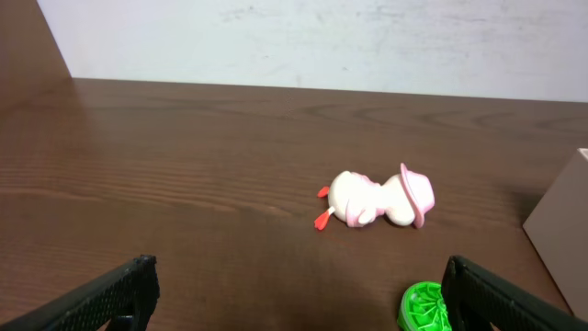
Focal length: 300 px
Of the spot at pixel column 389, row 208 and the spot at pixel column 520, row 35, the spot at pixel column 520, row 35 is higher.
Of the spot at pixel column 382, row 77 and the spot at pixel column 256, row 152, the spot at pixel column 256, row 152 is lower.
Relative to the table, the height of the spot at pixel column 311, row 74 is 1.2 inches.
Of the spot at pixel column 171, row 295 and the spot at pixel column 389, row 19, the spot at pixel column 389, row 19 is higher.
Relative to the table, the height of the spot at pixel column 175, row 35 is 3.7 inches.
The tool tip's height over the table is 6.2 inches.
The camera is 9.5 inches above the table.
